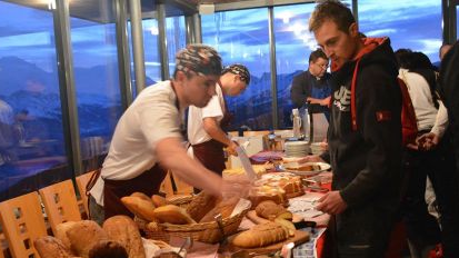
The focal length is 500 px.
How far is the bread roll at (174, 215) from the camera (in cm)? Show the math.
Edge pixels: (154, 215), (195, 221)
True size ≈ 13.4 cm
Size in pixels = √((195 - 154)² + (221 - 215)²) = 41 px
Distance = focal length × true size / size in pixels = 500 × 13.4 / 41 = 163.4 cm
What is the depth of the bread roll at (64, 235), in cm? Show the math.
Edge pixels: (73, 221), (68, 248)
True size ≈ 7.5 cm
Size in pixels = √((73 - 68)² + (248 - 221)²) = 27 px
Distance = focal length × true size / size in pixels = 500 × 7.5 / 27 = 138.9 cm
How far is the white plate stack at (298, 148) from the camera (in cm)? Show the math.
Edge pixels: (283, 148), (310, 148)
True size ≈ 20.8 cm
Size in pixels = 310 - 283 = 27 px
Distance = focal length × true size / size in pixels = 500 × 20.8 / 27 = 385.2 cm
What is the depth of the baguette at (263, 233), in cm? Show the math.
Edge pixels: (231, 243), (286, 229)
True size ≈ 18.1 cm
Size in pixels = √((286 - 231)² + (243 - 229)²) = 57 px
Distance = focal length × true size / size in pixels = 500 × 18.1 / 57 = 158.8 cm
